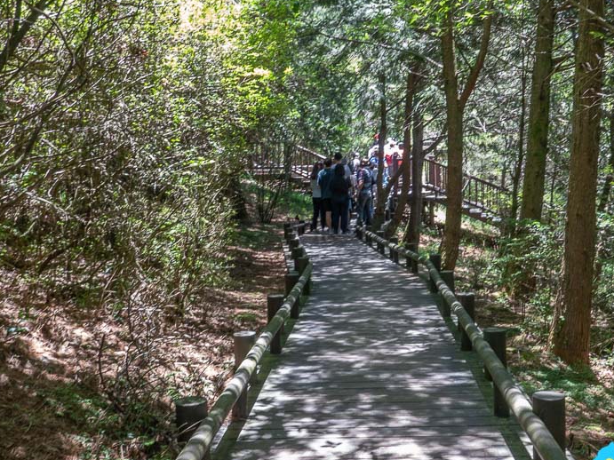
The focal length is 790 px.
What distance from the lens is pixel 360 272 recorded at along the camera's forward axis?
16.4m

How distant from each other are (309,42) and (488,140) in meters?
7.31

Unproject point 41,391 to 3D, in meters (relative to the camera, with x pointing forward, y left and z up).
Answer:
(7.00, 2.31, -1.41)

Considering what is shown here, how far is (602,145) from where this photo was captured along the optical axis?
19.3 metres

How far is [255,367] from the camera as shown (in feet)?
22.4

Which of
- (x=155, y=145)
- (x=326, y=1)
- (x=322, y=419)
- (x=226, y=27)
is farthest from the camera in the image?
(x=326, y=1)

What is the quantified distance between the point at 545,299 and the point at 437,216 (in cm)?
2220

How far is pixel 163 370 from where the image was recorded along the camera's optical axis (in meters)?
8.93

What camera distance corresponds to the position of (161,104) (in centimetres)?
962

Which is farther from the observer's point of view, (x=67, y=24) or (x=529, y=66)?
(x=529, y=66)

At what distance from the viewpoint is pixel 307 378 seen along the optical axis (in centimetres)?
813

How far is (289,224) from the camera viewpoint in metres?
21.5

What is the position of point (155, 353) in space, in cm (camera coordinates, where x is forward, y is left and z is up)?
(813, 154, -127)

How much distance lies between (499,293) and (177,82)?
8.26m

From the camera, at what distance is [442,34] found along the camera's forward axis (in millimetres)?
13905

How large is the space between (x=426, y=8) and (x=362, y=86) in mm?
11189

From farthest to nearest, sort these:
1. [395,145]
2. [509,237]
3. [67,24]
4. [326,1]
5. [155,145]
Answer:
[395,145] → [326,1] → [509,237] → [155,145] → [67,24]

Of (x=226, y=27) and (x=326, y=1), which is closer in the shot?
(x=226, y=27)

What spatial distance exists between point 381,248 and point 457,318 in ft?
31.6

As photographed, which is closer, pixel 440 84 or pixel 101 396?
pixel 101 396

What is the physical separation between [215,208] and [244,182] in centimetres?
1219

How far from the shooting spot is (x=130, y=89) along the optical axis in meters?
8.94

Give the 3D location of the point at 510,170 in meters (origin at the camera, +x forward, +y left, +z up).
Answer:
(25.69, -6.71, 1.98)
